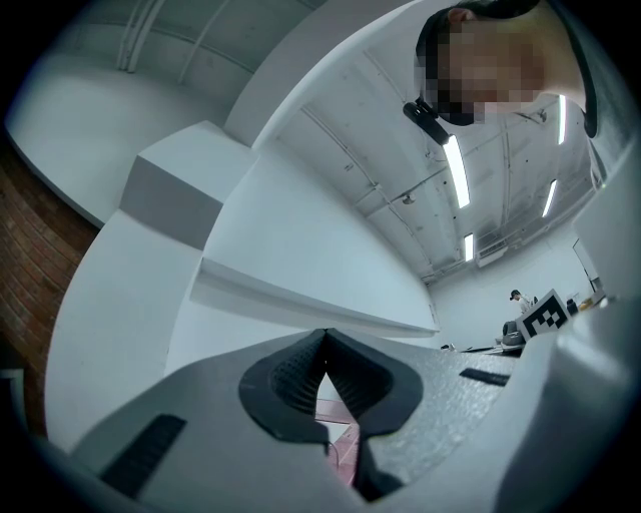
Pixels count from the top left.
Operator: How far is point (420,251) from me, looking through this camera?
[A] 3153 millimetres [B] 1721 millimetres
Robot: A
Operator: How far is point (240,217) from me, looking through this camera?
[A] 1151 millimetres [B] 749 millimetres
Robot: B
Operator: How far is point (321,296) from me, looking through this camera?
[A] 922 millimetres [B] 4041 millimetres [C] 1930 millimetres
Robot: A
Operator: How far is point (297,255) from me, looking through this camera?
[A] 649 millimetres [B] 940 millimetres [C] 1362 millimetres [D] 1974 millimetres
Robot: B
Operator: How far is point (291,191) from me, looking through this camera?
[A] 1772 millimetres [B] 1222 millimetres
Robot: B
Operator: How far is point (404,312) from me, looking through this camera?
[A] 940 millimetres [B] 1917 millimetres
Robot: B
